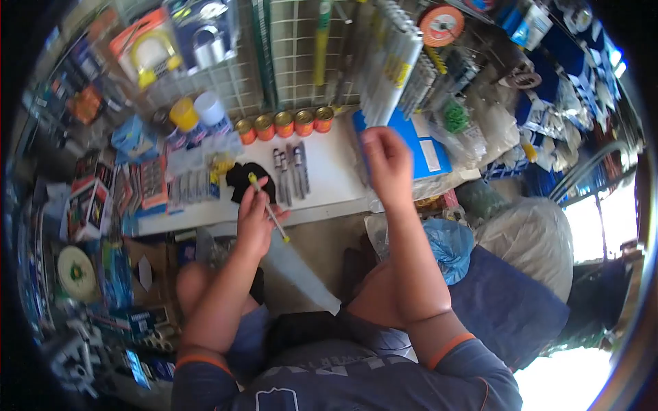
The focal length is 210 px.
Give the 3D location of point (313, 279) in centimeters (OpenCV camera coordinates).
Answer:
(-6.6, 32.7, 82.8)

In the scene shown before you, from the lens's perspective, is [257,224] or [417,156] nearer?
[257,224]

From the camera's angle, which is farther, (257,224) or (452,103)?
(452,103)

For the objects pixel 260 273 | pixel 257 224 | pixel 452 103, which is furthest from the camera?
pixel 260 273

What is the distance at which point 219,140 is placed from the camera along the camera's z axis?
1.578 ft

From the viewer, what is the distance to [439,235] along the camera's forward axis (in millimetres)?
642

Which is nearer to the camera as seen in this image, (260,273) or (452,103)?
(452,103)

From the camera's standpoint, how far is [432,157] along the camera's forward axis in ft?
1.87

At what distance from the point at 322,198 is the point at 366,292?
267mm

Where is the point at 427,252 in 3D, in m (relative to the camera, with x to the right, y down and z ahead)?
(0.166, 0.087, 0.322)

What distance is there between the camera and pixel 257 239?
1.222ft

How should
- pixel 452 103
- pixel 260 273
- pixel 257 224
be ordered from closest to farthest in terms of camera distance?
pixel 257 224 → pixel 452 103 → pixel 260 273

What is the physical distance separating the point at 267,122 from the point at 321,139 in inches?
6.57

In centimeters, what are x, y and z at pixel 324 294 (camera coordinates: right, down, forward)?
(-2.1, 38.6, 81.1)

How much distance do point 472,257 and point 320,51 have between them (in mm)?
843

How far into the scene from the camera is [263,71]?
367 millimetres

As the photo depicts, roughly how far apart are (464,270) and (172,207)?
980 millimetres

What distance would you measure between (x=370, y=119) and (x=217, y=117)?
0.35 m

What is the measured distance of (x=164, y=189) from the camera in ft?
1.52

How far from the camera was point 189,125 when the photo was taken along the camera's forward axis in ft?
1.32

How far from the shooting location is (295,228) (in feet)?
2.96

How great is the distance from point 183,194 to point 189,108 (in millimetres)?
229

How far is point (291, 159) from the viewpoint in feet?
1.88
